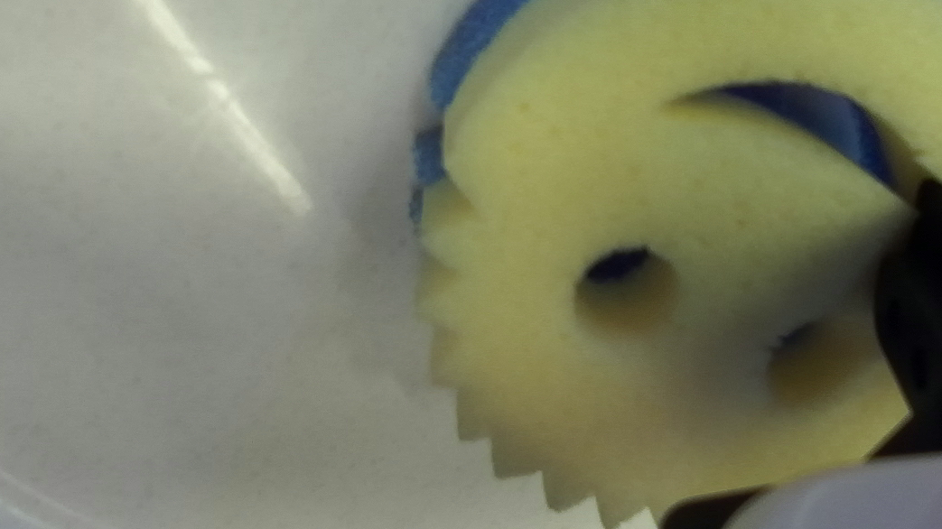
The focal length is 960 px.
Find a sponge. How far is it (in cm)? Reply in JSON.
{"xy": [663, 214], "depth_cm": 14.1}
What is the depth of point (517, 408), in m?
0.157
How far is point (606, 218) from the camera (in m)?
0.141
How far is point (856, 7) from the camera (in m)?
0.128
